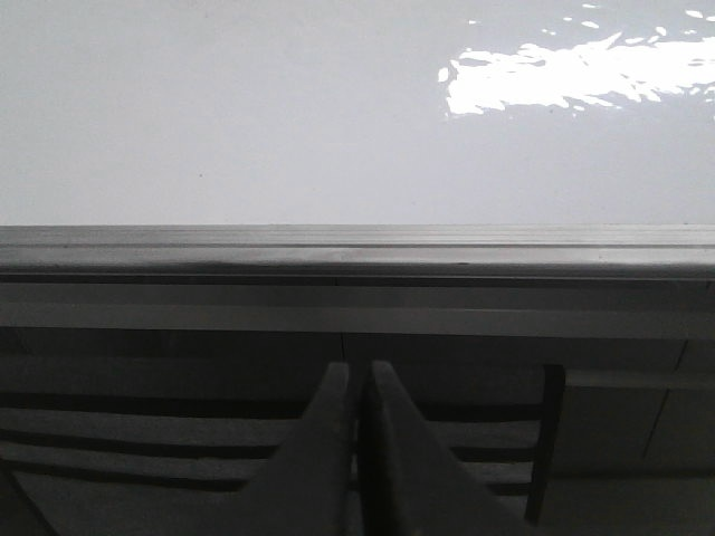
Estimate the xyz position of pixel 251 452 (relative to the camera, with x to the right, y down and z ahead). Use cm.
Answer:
(-7.7, 15.1, 40.3)

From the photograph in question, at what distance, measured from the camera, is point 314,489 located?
0.228 ft

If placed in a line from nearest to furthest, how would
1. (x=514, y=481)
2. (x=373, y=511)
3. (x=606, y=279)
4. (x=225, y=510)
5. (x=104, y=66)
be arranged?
(x=225, y=510), (x=373, y=511), (x=606, y=279), (x=104, y=66), (x=514, y=481)

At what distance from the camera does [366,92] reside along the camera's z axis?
0.844 ft

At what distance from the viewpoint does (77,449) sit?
42.6 cm

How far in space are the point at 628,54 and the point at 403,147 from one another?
106mm

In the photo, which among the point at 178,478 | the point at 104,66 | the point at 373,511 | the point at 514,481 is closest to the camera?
the point at 373,511

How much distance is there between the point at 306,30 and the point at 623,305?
0.632 ft

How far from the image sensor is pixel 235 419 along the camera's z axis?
1.256ft

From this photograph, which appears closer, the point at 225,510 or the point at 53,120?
the point at 225,510

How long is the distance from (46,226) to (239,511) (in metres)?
0.246

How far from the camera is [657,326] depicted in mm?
253

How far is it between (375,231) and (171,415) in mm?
235

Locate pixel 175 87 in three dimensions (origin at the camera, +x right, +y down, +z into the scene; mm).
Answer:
(-88, -77, 269)

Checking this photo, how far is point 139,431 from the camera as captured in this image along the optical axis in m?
0.403

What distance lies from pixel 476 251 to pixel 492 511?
177 millimetres

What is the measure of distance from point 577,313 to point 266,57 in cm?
18.8

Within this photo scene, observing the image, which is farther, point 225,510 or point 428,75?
point 428,75

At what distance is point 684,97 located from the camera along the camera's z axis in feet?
0.783

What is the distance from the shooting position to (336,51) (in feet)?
0.860

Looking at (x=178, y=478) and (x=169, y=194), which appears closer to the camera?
(x=169, y=194)

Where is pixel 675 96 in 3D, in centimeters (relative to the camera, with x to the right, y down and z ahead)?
(13.6, -6.4, 23.9)

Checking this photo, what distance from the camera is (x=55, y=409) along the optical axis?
40.0 cm
